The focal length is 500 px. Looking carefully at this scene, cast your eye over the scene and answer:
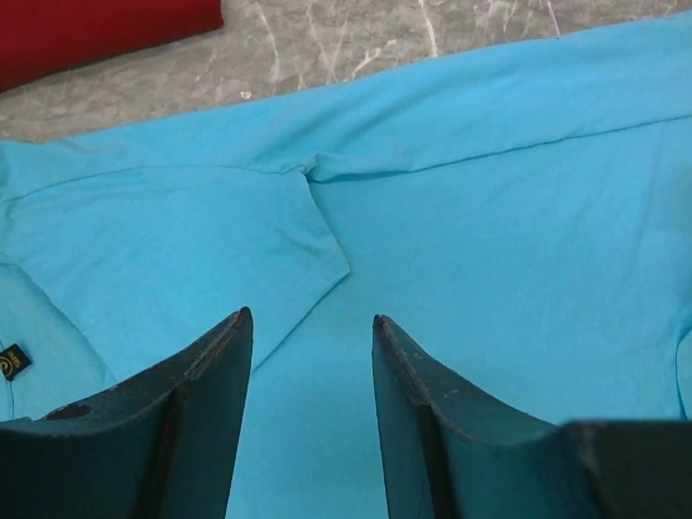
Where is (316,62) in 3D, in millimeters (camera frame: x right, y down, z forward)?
(-22, -145, 364)

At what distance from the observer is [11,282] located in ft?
0.993

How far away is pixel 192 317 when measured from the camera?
314 millimetres

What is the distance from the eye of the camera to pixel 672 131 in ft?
1.332

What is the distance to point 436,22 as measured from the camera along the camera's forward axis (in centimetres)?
38.8

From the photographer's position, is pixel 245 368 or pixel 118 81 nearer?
pixel 245 368

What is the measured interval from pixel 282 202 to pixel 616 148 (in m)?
0.268

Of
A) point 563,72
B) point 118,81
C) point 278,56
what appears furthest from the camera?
point 563,72

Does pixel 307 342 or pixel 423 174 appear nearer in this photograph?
pixel 307 342

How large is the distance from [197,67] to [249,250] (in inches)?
5.45

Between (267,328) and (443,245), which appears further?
(443,245)

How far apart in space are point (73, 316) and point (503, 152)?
1.046 feet

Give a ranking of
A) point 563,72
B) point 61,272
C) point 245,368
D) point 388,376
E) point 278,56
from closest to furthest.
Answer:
point 388,376 → point 245,368 → point 61,272 → point 278,56 → point 563,72

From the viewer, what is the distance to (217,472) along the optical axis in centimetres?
10.7

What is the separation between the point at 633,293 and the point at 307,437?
10.37 inches

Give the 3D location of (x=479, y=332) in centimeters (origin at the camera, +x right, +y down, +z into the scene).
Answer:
(9.3, 5.2, 34.9)

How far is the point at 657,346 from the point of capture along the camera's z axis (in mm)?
372

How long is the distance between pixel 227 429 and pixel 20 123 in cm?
30.7

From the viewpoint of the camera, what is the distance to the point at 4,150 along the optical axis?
31.2 centimetres

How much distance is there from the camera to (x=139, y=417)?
2.73 inches

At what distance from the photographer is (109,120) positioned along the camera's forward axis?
0.331 metres

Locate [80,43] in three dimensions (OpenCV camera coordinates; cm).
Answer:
(-17.0, -13.8, 31.0)

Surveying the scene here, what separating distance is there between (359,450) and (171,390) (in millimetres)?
261
